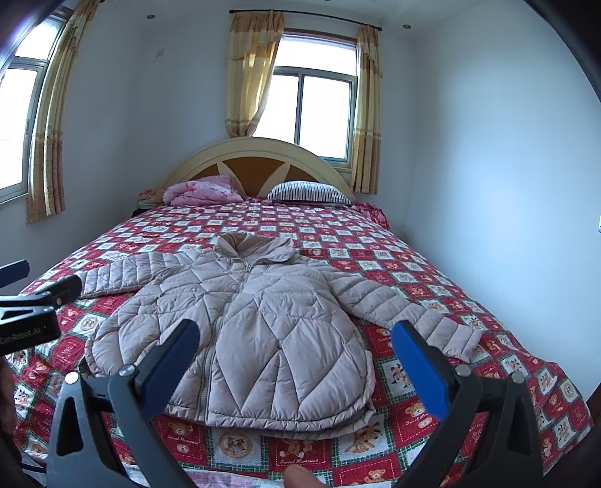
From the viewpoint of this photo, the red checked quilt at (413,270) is seventy-five centimetres away.
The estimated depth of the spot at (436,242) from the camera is one hundred sixty-nine centimetres.
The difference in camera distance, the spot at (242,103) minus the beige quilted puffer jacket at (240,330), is one hundred thirty-seven centimetres.
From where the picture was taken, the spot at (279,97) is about one hundred seventy-eight centimetres away.
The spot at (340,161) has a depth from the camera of two hundred three centimetres.
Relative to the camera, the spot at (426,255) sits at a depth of one hundred eighty-four centimetres.
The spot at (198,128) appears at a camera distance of one hundred seventy-six centimetres.
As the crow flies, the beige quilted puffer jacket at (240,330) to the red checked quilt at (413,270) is sixty-seven centimetres.
